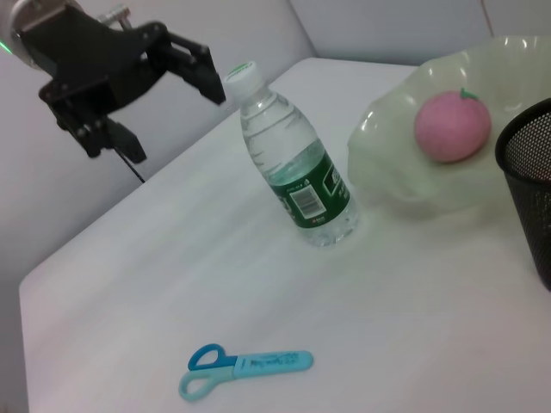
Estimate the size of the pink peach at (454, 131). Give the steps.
Physical size: about 6.2 cm
Edge pixels: (436, 95), (468, 157)
Size in the image = sqrt((468 - 436)^2 + (157 - 95)^2) = 70 px
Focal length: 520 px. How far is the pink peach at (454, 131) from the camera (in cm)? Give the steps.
Depth = focal length * physical size / size in the image = 520 * 6.2 / 70 = 46.1 cm
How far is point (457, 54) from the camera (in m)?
0.516
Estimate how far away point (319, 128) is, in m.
0.678
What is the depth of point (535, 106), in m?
0.313
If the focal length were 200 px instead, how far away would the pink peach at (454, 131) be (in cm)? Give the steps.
Depth = focal length * physical size / size in the image = 200 * 6.2 / 70 = 17.7 cm
